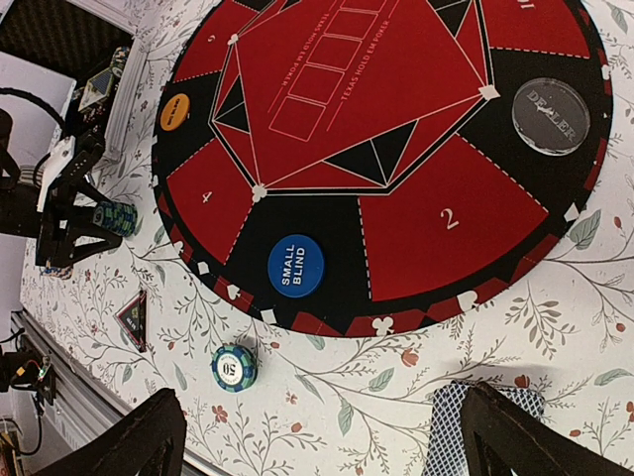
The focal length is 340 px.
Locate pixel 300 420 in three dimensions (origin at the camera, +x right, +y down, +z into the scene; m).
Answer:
(-0.014, 0.145, 0.240)

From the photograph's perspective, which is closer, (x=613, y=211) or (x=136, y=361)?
(x=613, y=211)

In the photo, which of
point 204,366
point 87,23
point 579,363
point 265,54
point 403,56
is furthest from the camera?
point 87,23

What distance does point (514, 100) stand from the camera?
0.667 ft

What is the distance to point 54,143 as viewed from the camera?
1.824 ft

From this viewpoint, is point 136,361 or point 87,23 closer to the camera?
point 136,361

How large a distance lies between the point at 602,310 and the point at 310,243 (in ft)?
0.715

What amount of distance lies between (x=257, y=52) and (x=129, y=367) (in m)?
0.383

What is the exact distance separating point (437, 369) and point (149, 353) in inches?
11.41

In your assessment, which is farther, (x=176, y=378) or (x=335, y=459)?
(x=176, y=378)

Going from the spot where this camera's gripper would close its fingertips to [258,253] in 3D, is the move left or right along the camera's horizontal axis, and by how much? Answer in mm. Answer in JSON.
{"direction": "left", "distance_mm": 52}

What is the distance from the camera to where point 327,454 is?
22.6cm

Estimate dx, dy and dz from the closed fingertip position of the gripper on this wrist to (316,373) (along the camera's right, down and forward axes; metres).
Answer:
(-0.003, 0.051, 0.148)

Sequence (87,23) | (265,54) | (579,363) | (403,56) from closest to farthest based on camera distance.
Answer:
(579,363)
(403,56)
(265,54)
(87,23)

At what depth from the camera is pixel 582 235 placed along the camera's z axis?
0.179 m

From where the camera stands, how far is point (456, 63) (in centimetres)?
23.1

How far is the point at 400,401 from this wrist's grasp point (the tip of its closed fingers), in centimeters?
14.5

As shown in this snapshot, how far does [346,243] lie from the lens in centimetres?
24.6

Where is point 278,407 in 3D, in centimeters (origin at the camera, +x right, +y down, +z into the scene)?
(-3.2, 13.8, 24.9)

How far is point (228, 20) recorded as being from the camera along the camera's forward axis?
0.357 metres

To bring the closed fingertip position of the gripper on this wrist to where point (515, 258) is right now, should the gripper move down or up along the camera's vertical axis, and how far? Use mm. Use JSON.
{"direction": "up", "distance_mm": 38}

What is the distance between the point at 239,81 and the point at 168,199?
0.477 feet

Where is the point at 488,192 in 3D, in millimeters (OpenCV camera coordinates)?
(115, -30, 209)

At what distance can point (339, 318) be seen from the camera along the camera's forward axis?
237 millimetres

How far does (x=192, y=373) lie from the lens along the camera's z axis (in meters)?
0.290

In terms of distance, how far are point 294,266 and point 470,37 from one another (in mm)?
239

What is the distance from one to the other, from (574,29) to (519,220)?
7.19 inches
